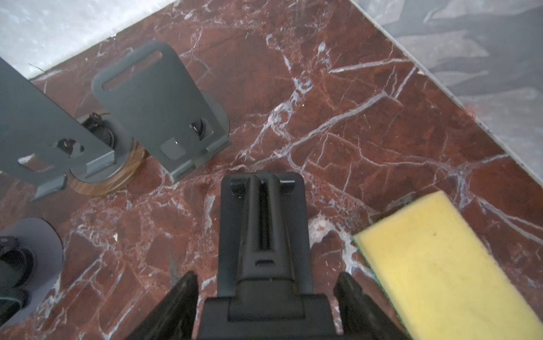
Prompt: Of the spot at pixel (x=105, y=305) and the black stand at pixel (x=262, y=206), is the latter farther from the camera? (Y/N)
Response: N

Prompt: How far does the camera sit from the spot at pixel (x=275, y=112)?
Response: 7.9 in

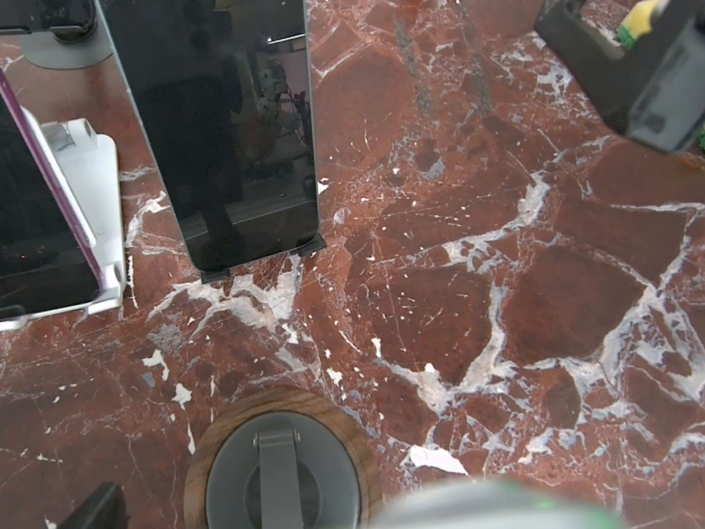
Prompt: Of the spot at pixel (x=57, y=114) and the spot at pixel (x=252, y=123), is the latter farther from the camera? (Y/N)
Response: N

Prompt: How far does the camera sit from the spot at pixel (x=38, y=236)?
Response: 5.9 in

